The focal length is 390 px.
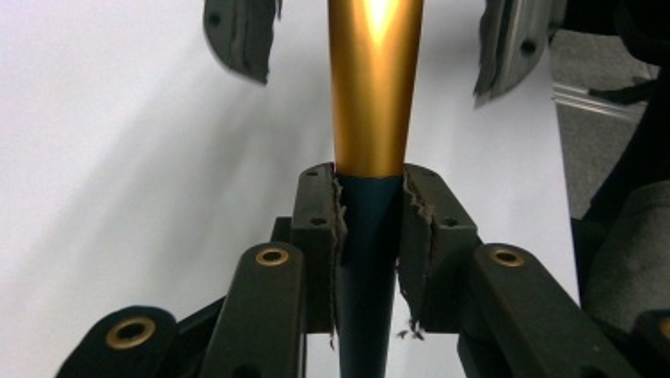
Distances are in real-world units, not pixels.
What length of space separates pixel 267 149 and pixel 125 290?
10.8cm

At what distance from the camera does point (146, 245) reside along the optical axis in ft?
0.651

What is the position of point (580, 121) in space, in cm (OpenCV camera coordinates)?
(80.1, -22.1, 126.0)

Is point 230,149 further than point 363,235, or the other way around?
point 230,149

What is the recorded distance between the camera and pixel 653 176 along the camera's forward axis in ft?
1.174

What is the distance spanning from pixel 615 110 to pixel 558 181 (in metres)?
1.358

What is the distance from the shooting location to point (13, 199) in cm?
20.8

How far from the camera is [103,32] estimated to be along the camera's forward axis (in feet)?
0.956

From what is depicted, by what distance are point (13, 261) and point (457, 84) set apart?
0.956ft

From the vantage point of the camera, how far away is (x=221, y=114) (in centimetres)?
25.3

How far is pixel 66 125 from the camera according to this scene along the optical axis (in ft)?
0.784

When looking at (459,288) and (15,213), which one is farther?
(15,213)

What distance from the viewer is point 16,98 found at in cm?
24.9

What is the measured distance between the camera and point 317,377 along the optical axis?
0.170 meters

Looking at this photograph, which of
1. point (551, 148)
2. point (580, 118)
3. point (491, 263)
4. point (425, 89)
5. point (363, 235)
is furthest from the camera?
point (580, 118)

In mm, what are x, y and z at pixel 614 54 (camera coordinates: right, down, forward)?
(1080, -524, 1488)

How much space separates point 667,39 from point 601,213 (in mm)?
201

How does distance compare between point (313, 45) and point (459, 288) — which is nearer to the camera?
point (459, 288)

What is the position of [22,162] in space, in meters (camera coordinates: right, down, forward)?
(-0.183, -0.016, 0.221)

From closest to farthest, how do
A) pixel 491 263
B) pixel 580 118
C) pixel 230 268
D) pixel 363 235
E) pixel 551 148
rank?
1. pixel 491 263
2. pixel 363 235
3. pixel 230 268
4. pixel 551 148
5. pixel 580 118

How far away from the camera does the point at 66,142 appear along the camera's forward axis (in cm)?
23.2

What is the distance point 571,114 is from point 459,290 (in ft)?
4.730

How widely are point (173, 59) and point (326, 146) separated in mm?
137
